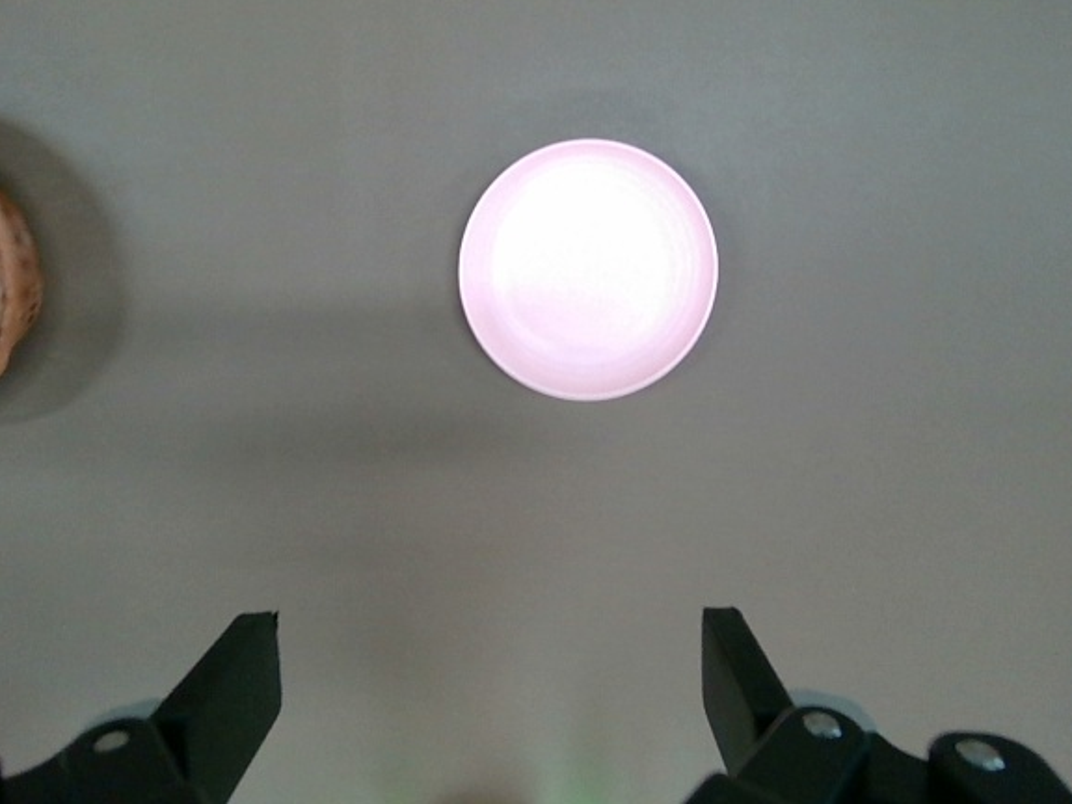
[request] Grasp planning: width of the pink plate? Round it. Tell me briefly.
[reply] 20cm
